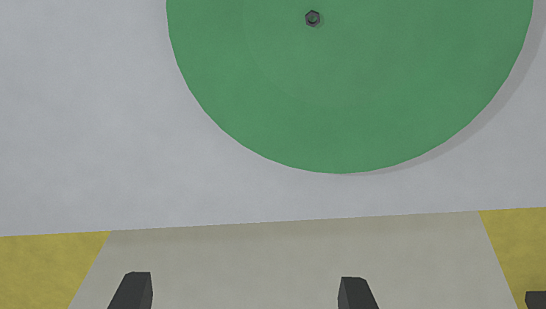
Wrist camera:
When the spot at (20, 107) and the nut at (310, 23) are compared by camera distance, the farther is the spot at (20, 107).
The z-distance from the camera to the plate at (348, 66) is 35.7 centimeters.
The distance of the spot at (20, 107) from the plate at (348, 66) is about 27.8 centimeters.
From the viewpoint of this photo, the spot at (308, 204) is 43.4 centimeters away.
From the viewpoint of this photo, the spot at (309, 238) is 91.1 centimeters away.
The spot at (542, 117) is at a depth of 36.8 centimeters.
